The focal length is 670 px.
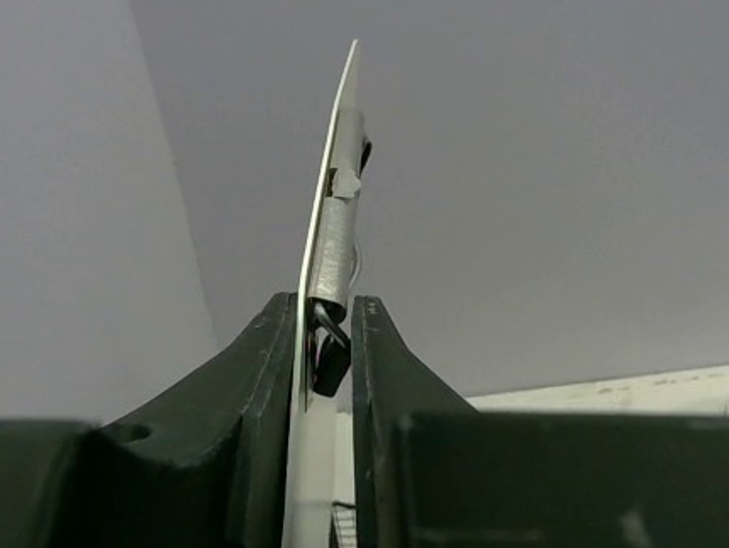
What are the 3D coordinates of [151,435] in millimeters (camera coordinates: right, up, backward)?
(-23, -17, -73)

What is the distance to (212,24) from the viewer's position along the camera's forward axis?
1.797 ft

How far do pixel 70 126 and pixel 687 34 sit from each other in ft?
1.733

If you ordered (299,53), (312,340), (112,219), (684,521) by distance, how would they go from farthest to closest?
(299,53) → (112,219) → (312,340) → (684,521)

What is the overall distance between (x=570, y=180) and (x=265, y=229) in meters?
0.317

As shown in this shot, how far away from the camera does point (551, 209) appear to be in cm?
69.7

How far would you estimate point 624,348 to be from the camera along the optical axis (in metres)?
0.837

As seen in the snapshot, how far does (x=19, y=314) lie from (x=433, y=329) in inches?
20.66

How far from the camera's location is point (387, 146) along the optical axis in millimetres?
635

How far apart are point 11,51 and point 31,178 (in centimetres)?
6.7

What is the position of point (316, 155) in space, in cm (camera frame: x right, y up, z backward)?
(-4.7, 11.5, -63.4)

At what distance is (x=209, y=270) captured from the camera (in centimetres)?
70.7

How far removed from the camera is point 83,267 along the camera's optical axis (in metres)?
0.408

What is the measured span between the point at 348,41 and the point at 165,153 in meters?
0.197

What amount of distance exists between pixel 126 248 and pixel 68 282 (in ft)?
0.331

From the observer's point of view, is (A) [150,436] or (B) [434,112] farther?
(B) [434,112]

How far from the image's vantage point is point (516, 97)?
61.4 centimetres

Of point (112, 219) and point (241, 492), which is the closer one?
point (241, 492)

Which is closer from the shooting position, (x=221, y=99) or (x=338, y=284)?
(x=338, y=284)

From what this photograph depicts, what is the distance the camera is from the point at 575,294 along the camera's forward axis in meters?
0.773

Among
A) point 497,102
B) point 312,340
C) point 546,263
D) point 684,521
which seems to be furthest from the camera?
point 546,263

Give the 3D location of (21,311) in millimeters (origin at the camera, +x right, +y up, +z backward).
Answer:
(-175, -19, -333)

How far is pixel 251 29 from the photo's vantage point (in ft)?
1.817
